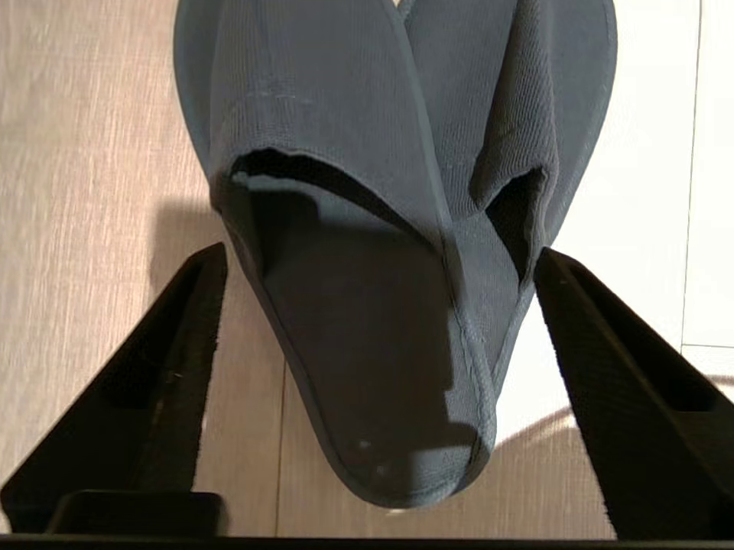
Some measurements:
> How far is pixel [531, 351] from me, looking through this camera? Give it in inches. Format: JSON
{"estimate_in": 9.4}
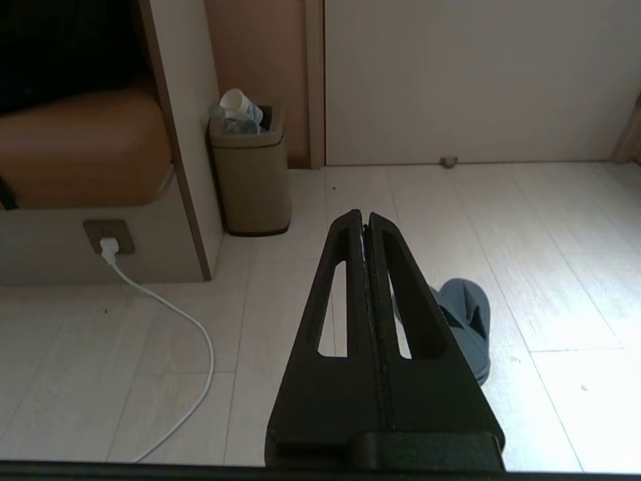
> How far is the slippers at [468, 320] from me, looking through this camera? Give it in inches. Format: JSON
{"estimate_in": 35.1}
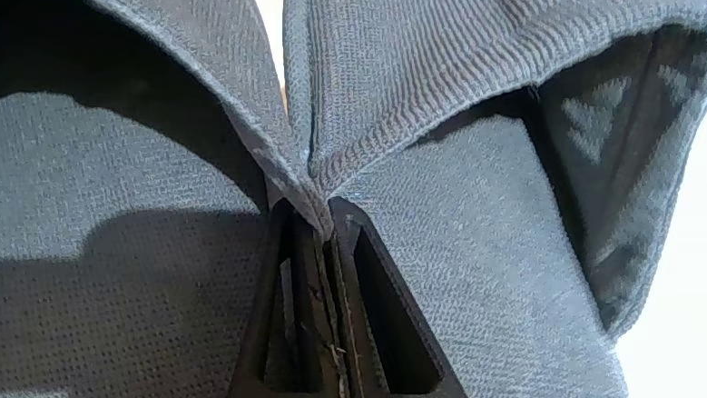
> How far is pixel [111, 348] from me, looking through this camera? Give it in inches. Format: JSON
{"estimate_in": 4.2}
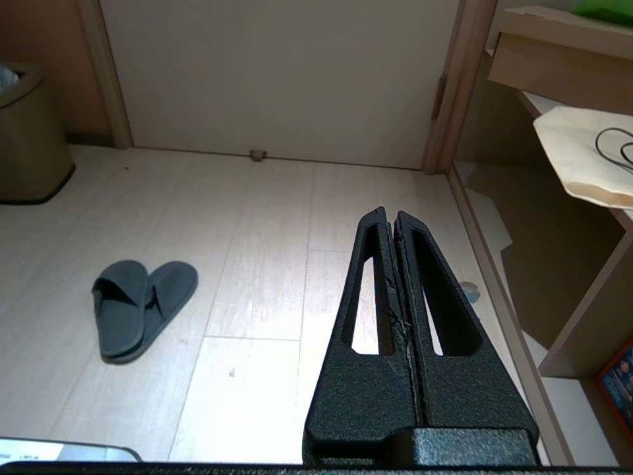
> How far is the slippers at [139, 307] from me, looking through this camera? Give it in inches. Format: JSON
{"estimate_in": 35.3}
